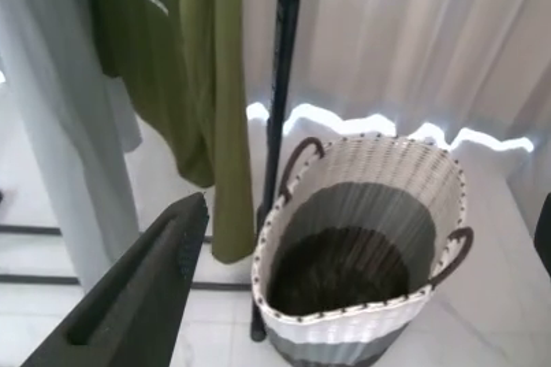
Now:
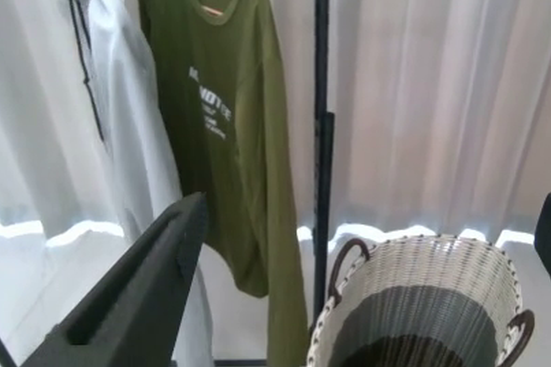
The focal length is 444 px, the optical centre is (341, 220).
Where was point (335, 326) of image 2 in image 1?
[284, 220]
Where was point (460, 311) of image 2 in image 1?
[406, 210]
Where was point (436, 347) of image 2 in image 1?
[379, 239]
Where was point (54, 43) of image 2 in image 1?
out of view
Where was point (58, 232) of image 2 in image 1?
out of view
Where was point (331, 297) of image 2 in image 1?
[281, 196]
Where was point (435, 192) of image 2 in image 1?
[399, 78]
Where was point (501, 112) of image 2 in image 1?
out of view
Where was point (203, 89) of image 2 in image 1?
out of view
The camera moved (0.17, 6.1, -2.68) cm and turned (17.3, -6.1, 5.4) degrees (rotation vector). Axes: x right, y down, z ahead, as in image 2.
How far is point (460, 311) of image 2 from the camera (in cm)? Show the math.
In image 1: (406, 210)
Lens distortion: small
With the camera's turn undone = (406, 210) rotated by (-17.3, 6.1, -5.4) degrees = (464, 340)
Parallax in y = 340 − 311 = 29 px
Pixels from centre = 340 − 220 = 120 px
Depth = (focal length × move down − pixels from centre × move ahead) / parallax = (444 × 6.1 − 120 × (-2.68)) / 29 = (2708.4 − (-321.6)) / 29 = 3030 / 29 = 104.5 cm
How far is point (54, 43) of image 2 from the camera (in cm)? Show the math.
In image 1: out of view, so can't triangulate
Depth ≈ 127.7 cm
